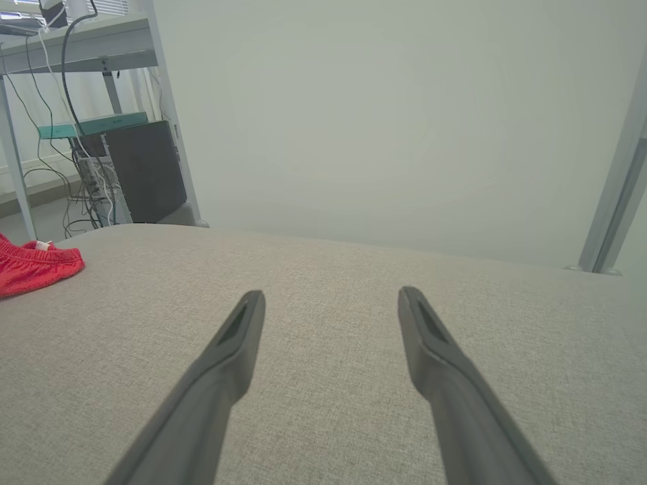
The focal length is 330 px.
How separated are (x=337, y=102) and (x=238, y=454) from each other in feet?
2.231

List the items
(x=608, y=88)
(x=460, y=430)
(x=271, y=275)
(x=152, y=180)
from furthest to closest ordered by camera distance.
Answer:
(x=152, y=180), (x=608, y=88), (x=271, y=275), (x=460, y=430)

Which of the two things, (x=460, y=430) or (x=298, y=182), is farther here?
(x=298, y=182)

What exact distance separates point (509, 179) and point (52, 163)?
279.4 centimetres

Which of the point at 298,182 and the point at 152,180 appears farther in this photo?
the point at 152,180

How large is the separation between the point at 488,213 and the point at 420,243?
0.516 feet

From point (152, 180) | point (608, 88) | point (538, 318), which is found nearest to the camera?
point (538, 318)

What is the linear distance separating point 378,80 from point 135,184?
53.58 inches

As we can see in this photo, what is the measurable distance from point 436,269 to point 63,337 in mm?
398

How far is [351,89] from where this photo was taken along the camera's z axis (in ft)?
2.302

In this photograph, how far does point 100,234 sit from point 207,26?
509 millimetres

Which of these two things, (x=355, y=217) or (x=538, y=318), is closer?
(x=538, y=318)

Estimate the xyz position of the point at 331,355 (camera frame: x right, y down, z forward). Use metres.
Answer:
(0.007, 0.093, 0.264)

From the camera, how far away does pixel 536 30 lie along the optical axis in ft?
1.821

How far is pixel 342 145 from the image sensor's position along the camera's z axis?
75.4cm

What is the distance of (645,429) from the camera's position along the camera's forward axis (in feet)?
0.633

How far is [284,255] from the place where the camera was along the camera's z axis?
44.6 centimetres

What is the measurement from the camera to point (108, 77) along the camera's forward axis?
5.591 ft

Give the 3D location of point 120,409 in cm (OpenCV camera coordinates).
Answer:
(-14.9, 12.2, 23.2)

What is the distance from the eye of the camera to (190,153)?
3.020ft

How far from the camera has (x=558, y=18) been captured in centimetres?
53.8

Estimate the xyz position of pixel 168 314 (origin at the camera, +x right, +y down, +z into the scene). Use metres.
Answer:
(-0.155, 0.072, 0.328)

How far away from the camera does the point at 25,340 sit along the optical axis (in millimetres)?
307
